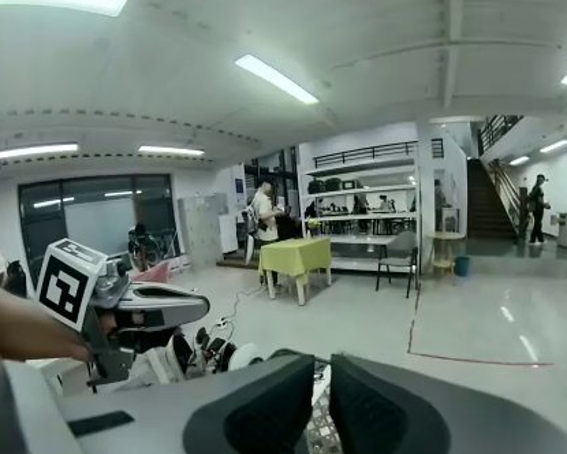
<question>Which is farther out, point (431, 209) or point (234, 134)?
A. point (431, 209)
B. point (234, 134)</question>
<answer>B</answer>
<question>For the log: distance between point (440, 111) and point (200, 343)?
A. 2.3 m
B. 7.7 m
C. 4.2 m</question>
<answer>C</answer>
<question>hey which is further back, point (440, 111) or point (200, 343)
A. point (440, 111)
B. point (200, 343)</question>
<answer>A</answer>
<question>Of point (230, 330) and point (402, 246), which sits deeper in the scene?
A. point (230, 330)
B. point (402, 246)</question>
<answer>B</answer>
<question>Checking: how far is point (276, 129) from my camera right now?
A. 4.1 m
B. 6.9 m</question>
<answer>A</answer>
